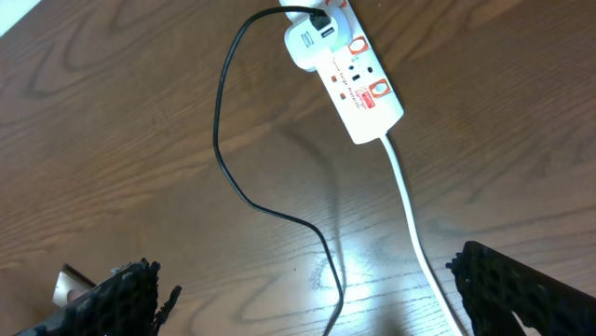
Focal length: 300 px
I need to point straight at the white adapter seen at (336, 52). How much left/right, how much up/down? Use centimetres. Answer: right by 4.5 centimetres; up by 4.6 centimetres
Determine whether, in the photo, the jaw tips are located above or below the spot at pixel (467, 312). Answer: above
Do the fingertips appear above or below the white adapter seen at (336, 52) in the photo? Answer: below
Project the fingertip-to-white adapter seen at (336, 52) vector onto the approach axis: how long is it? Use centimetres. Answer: around 29.6 centimetres
